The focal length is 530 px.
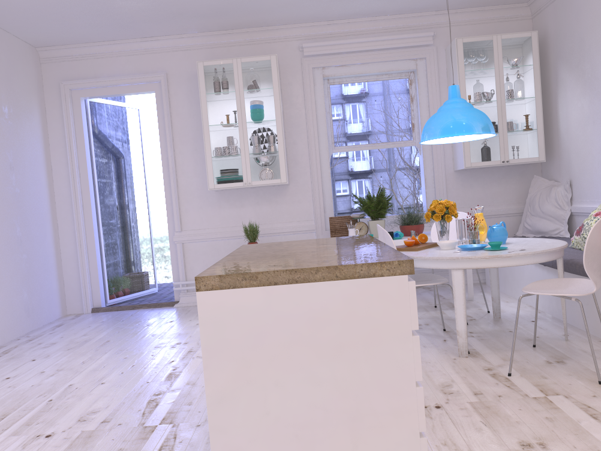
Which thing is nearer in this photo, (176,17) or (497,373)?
(497,373)

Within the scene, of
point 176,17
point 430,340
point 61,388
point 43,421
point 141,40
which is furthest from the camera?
point 141,40

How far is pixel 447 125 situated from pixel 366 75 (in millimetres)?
2277

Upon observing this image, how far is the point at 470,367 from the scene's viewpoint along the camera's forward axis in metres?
3.08

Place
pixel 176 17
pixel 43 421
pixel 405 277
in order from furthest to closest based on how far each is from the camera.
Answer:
pixel 176 17 → pixel 43 421 → pixel 405 277

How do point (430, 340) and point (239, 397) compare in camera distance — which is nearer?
point (239, 397)

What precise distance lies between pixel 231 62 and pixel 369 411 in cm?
448

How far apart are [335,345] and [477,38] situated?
4.67 metres

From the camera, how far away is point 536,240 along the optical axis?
3.77m

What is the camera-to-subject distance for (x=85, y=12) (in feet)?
16.0

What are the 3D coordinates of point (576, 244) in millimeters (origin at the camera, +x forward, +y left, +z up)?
(4135, -2144, -147)

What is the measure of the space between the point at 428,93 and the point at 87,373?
4.32 m

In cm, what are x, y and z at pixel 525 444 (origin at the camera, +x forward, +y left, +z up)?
(212, -90, -87)

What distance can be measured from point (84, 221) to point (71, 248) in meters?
0.33

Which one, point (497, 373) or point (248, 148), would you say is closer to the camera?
point (497, 373)

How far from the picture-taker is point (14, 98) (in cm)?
522

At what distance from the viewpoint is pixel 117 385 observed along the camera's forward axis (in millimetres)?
3284

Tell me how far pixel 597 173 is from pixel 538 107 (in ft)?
3.36

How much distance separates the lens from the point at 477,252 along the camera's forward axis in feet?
11.0

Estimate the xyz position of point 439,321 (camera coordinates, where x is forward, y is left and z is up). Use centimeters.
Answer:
(424, -111, -76)

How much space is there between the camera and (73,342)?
4.54 meters

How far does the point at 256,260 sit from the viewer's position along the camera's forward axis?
1.91 m

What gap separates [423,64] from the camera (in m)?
5.78
